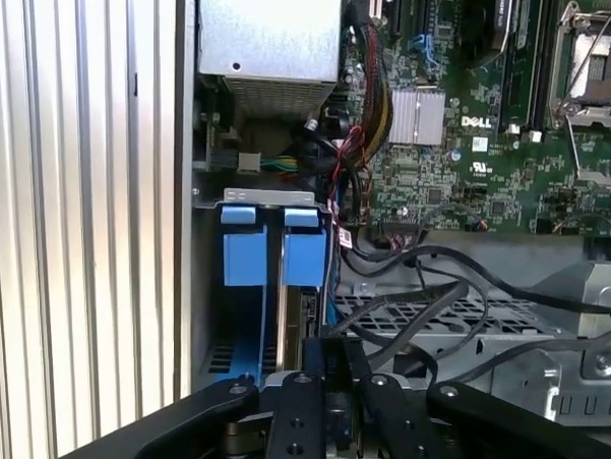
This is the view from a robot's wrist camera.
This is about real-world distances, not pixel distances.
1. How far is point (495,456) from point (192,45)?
17.7 centimeters.
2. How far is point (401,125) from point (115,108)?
23.5 centimeters.
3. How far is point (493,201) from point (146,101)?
30.7 centimeters.
